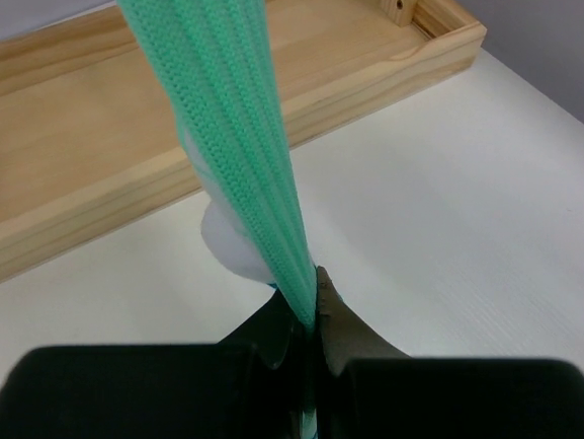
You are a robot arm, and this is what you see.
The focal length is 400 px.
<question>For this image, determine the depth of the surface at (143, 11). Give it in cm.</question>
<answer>It's 6.5 cm away.</answer>
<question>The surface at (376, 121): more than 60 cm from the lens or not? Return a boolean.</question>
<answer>false</answer>
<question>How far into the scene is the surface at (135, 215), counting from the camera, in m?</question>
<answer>The camera is 0.364 m from the surface at (135, 215).</answer>
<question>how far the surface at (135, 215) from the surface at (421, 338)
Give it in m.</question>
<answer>Best guess: 0.271 m.</answer>
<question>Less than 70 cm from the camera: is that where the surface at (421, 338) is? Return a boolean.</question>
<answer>true</answer>
